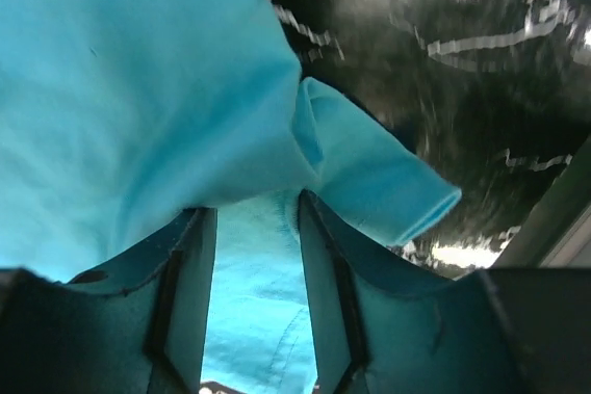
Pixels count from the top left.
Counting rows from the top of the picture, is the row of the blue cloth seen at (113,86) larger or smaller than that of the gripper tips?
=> The row number is smaller for the blue cloth seen at (113,86).
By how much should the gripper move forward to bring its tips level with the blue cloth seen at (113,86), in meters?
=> Looks like 0.015 m.
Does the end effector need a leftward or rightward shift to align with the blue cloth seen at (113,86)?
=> Left, no doubt.
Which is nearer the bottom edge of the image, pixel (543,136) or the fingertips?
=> The fingertips are closer to the bottom edge than pixel (543,136).
